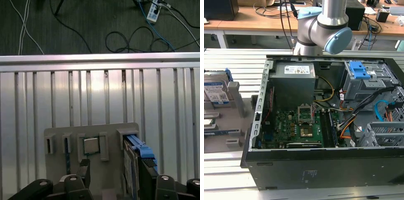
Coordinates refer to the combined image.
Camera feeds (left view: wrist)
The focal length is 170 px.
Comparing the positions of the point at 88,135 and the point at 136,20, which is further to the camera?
the point at 136,20

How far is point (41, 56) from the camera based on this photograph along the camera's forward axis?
0.37 meters

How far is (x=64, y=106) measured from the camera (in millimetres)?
372

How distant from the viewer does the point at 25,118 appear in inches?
14.56

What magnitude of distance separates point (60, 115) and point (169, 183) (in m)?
0.30

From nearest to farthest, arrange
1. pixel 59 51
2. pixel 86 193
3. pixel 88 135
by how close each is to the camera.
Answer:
pixel 86 193 < pixel 88 135 < pixel 59 51

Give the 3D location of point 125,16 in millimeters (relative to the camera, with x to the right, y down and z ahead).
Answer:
(189, -629, 1234)

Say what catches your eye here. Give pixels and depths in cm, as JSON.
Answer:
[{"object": "square silver chip", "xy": [90, 146], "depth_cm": 35.0}, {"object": "disk", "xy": [135, 156], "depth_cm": 22.4}]

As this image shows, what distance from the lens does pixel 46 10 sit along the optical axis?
123.5 centimetres

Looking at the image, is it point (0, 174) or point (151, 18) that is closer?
point (0, 174)

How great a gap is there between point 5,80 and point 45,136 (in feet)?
0.50

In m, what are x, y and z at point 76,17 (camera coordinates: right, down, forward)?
(-0.171, -0.613, 1.232)

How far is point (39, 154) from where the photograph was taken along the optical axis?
36.6 cm

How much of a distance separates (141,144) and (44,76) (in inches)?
10.03

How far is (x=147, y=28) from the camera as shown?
1234 millimetres

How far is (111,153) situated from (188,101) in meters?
0.21

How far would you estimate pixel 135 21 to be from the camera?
123.4 centimetres

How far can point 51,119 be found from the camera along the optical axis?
37.0 cm
